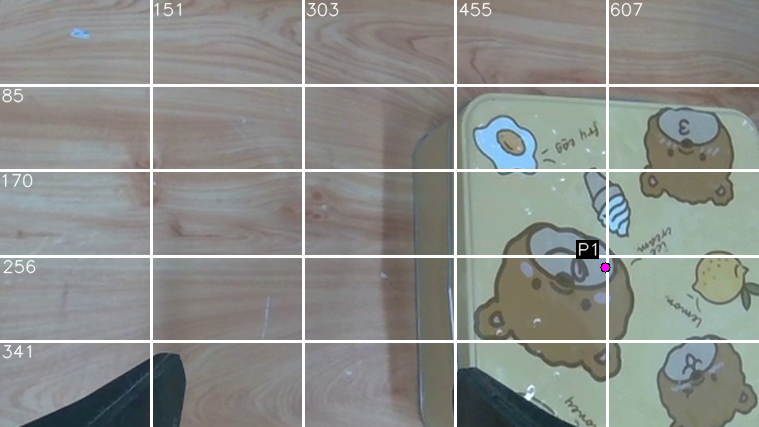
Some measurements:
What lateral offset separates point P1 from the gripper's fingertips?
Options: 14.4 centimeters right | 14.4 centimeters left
14.4 centimeters right
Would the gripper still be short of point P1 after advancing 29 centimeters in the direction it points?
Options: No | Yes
No
